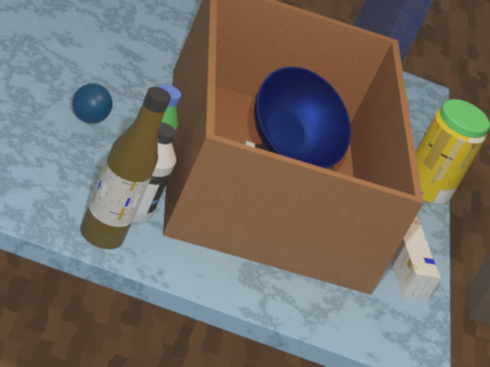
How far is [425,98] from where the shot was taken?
2.521 meters

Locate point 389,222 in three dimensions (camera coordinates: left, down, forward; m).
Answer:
(-0.189, 0.051, 1.974)

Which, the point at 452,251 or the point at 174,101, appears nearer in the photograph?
the point at 174,101

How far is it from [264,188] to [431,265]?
0.950 feet

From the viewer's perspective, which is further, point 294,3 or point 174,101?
point 294,3

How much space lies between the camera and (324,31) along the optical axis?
7.387 ft

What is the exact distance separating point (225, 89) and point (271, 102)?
175 mm

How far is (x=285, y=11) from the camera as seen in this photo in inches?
87.78

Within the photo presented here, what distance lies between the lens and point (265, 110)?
2.143 m

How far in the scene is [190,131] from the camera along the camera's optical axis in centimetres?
201.2

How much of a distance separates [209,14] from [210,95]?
0.207 metres

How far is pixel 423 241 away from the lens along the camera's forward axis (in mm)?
2113

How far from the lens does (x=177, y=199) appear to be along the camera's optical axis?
1.960 metres

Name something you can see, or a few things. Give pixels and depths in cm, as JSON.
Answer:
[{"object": "ball", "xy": [92, 103], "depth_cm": 208.1}, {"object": "bowl", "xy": [302, 117], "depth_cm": 217.5}]

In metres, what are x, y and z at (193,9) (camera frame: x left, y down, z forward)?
(0.085, -0.286, 2.469)

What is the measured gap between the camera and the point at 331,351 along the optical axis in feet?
6.340

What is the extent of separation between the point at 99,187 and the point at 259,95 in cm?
31.2
